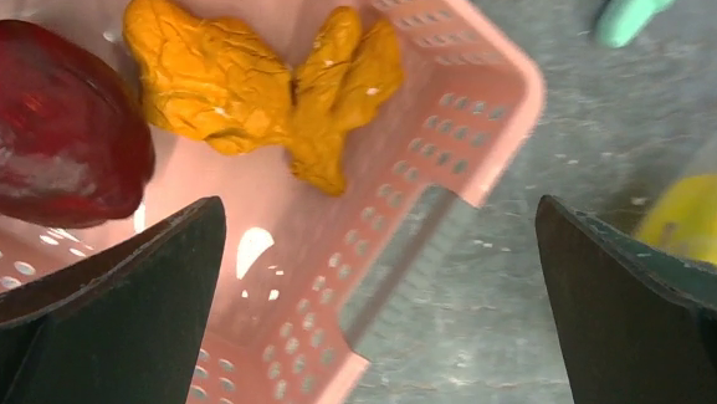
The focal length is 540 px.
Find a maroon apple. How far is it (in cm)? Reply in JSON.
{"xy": [29, 137], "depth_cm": 19.0}
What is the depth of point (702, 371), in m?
0.071
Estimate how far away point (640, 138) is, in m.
0.361
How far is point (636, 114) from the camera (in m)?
0.357
